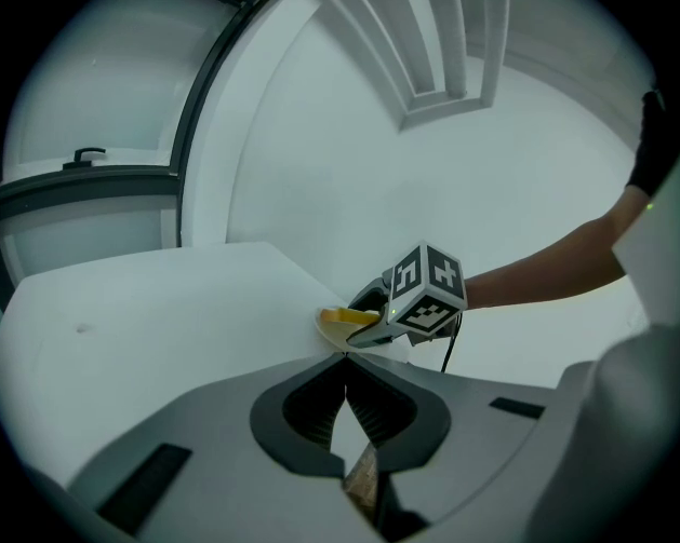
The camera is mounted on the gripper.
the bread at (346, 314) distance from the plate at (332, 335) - 8.0 cm
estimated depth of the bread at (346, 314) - 26.0 cm
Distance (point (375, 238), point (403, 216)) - 23.5 cm
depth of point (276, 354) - 24.2 cm
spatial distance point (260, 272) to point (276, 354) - 25.2 cm
